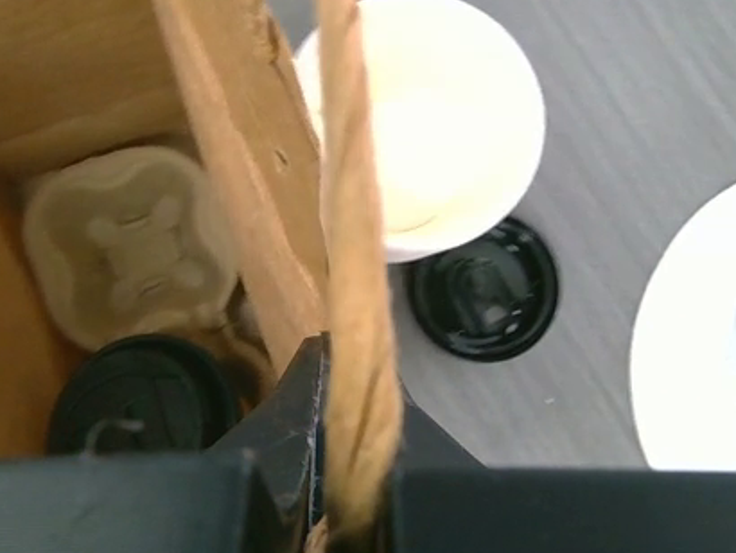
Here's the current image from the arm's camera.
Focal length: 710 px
what depth is the spot at pixel (553, 255) at
434 millimeters
Tell me if the spot at pixel (620, 22) is beyond 300 millimeters from the camera. Return a boolean.
True
Distance of the spot at pixel (537, 232) from the lens?
416 millimeters
The spot at pixel (480, 69) vs the spot at pixel (674, 410): is the first one nearer the camera? Return a boolean.
True
I need to know which of the spot at pixel (569, 342) and the spot at pixel (153, 433) is farther from the camera.
The spot at pixel (569, 342)
What is the Euclidean distance between the spot at pixel (480, 69) and the spot at pixel (674, 410)?
276 millimeters
